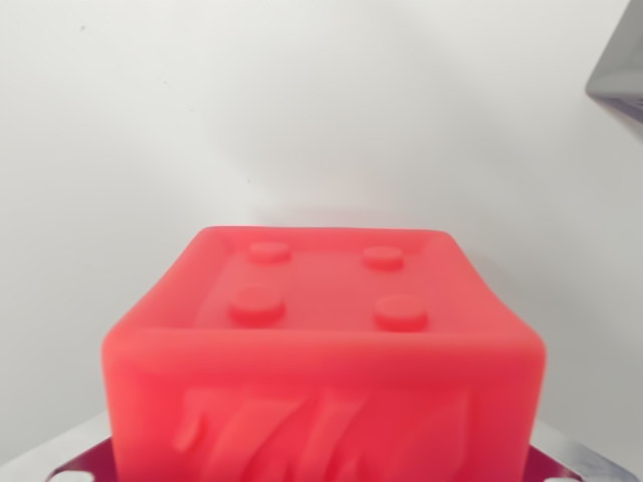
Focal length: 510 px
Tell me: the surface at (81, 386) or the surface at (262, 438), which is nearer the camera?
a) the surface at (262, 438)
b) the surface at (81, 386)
a)
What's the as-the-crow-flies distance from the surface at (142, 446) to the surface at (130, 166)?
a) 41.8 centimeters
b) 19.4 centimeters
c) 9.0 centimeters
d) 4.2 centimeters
c)
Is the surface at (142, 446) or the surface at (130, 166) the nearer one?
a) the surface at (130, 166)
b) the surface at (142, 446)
b)
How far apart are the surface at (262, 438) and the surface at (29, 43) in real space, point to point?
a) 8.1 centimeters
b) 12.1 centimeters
b)
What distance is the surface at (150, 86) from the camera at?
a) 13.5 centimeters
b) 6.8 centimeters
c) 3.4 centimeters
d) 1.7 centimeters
a)
